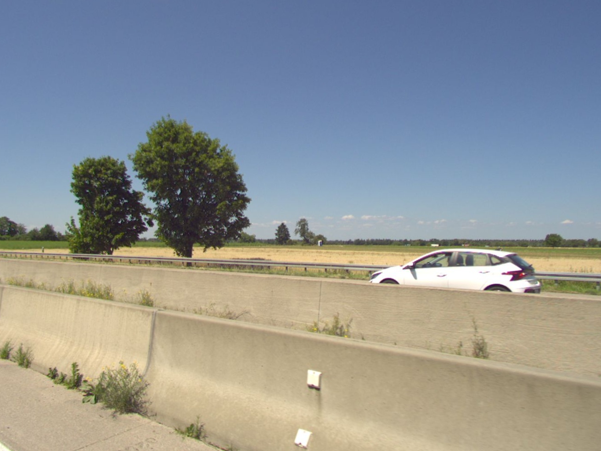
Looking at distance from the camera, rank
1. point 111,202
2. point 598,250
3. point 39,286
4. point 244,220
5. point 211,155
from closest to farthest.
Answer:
1. point 39,286
2. point 598,250
3. point 211,155
4. point 244,220
5. point 111,202

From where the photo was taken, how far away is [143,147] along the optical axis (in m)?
34.9

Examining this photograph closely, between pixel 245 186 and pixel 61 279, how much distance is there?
2927 cm

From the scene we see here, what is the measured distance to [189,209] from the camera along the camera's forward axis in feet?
114

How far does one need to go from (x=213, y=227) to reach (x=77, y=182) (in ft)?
55.5

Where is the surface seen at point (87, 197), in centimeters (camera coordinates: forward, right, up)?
(4466, -2182, 285)

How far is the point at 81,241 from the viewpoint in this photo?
46.8 metres

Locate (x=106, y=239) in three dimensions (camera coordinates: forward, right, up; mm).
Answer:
(43193, -19134, -1309)

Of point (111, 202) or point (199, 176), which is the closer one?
point (199, 176)

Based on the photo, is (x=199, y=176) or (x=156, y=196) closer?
(x=199, y=176)

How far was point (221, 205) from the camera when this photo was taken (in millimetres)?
34509

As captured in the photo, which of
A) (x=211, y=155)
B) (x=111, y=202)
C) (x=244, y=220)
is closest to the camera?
(x=211, y=155)

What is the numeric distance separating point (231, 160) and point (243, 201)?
3.55 m

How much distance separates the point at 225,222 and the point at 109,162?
15617mm

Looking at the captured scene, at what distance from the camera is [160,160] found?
3421cm

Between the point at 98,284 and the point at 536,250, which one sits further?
the point at 536,250

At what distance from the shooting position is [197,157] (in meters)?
34.9

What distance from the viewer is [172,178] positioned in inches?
1341

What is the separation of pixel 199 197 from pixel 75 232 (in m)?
18.8

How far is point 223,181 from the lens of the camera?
121 ft

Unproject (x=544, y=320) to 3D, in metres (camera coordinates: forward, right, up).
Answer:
(4.26, 2.11, -0.81)

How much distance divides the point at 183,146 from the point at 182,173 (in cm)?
418

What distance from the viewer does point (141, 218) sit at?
4548 cm
